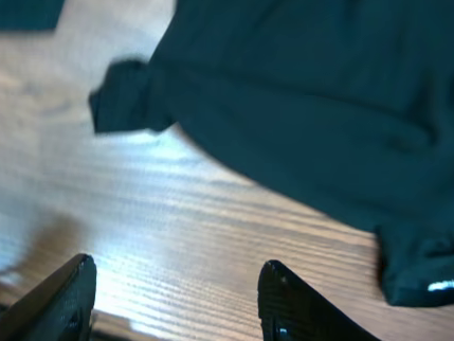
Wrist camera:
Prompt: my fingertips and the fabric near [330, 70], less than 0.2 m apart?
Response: No

